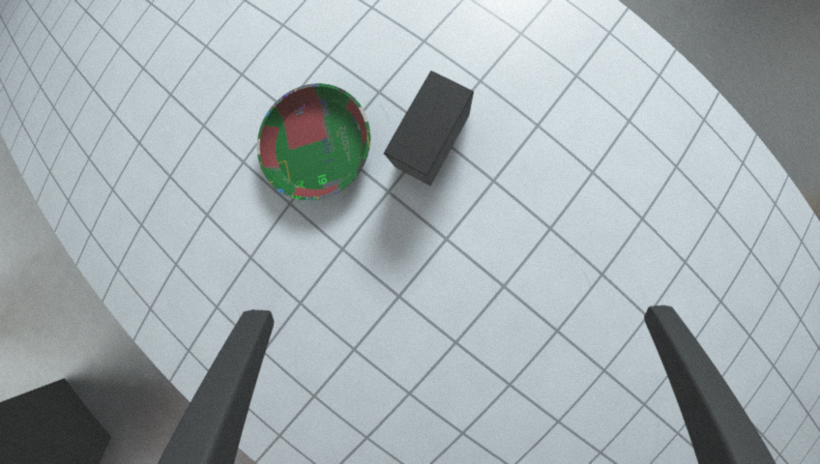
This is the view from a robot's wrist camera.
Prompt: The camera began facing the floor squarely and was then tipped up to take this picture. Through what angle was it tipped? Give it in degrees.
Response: 5

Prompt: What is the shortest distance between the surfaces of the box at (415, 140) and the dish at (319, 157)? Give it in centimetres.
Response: 1.8

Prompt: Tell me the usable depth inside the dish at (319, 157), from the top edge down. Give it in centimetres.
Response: 1.5

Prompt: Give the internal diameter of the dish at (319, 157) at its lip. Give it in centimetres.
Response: 8.5

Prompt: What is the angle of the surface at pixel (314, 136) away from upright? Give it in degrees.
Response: 90

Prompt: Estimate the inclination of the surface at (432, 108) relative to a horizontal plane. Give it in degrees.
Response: 0

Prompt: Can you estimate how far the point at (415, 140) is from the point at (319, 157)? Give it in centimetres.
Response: 9.5

